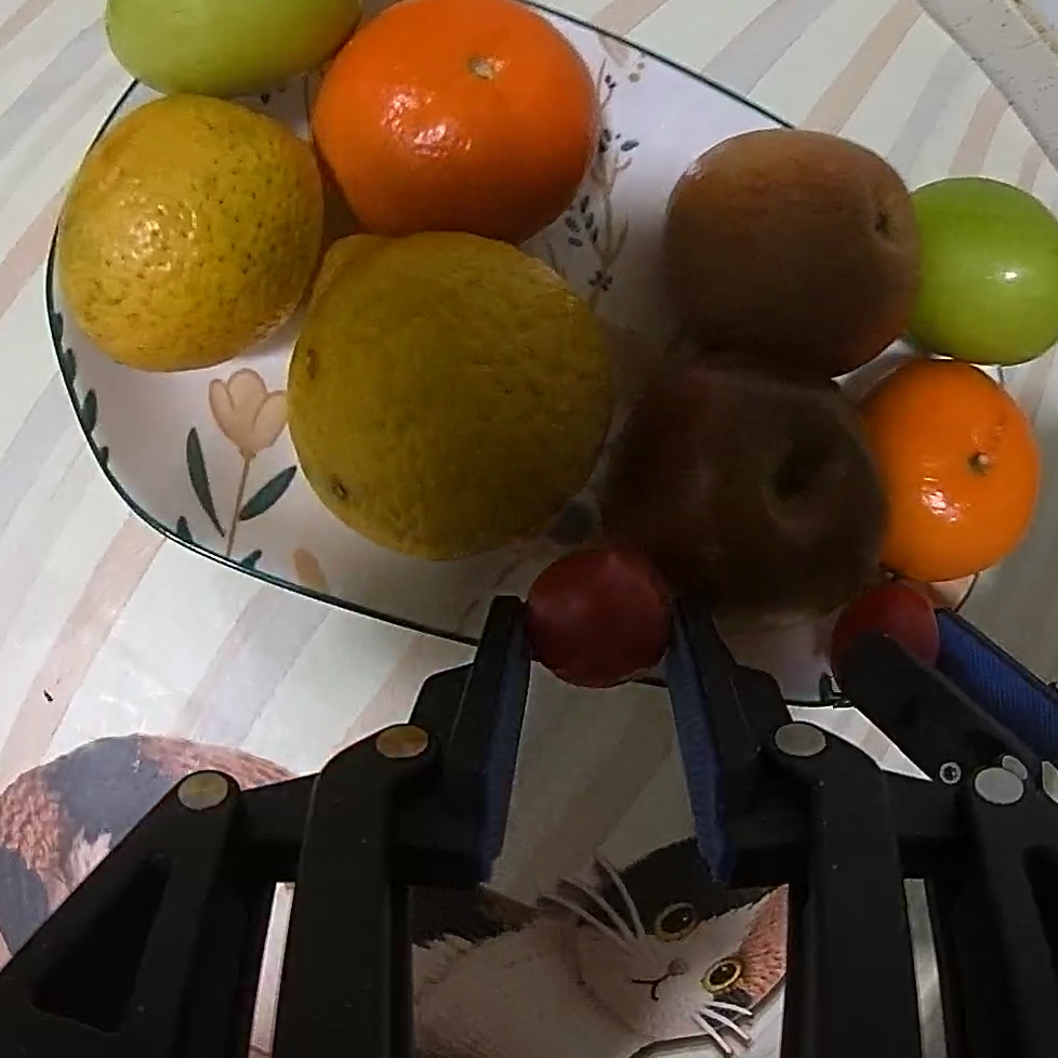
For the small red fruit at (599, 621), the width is 2.6 centimetres.
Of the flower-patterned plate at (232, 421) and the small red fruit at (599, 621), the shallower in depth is the small red fruit.
